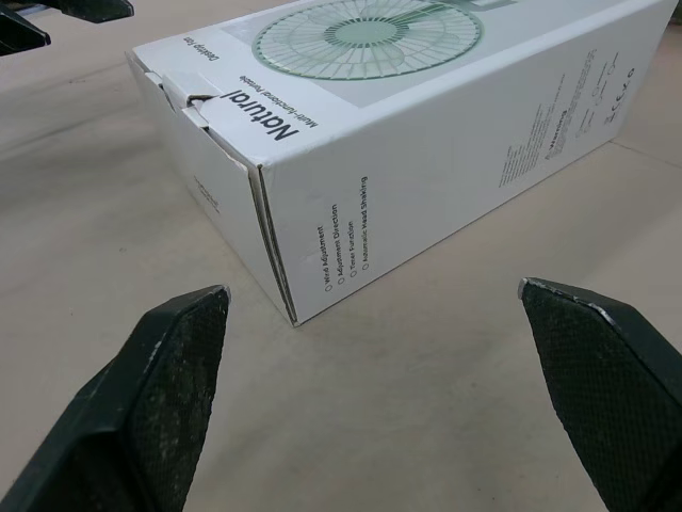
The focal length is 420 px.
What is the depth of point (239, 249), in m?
0.20
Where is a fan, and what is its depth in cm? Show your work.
Position in the image: (344, 40)
Edges: (256, 40), (477, 40)
Size in pixels = 477 - 256 = 221 px
Actual size ≈ 10.3 cm
Distance from the camera = focal length * actual size / size in pixels = 420 * 10.3 / 221 = 19.6 cm
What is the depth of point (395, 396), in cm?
16.0
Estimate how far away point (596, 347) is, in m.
0.07
